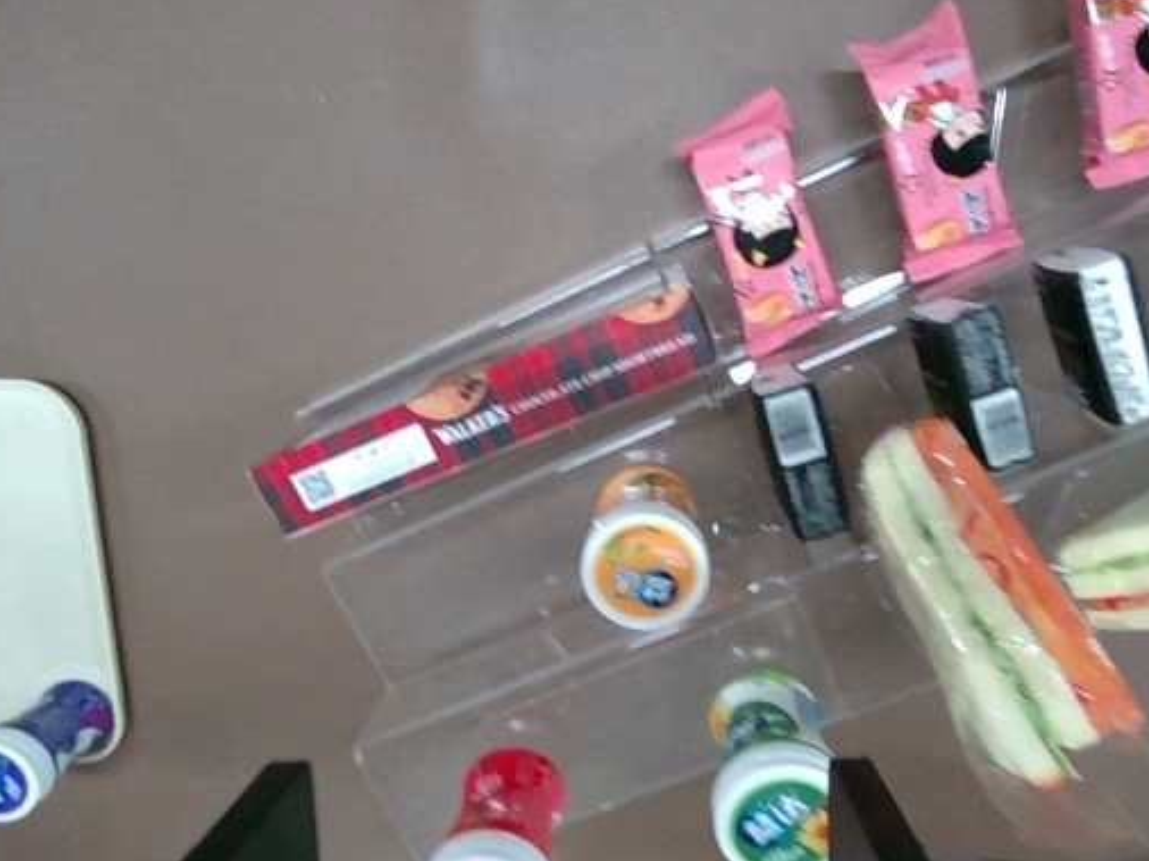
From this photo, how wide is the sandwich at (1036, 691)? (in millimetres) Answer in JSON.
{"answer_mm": 55}
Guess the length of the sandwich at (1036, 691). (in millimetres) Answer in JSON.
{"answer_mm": 138}
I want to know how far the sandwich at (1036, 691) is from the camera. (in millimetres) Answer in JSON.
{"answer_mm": 311}
